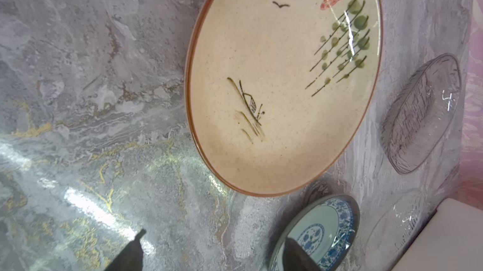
(1) my fingertips and the plate near (x=283, y=60): how far apart, in millimeters?
Solution: 146
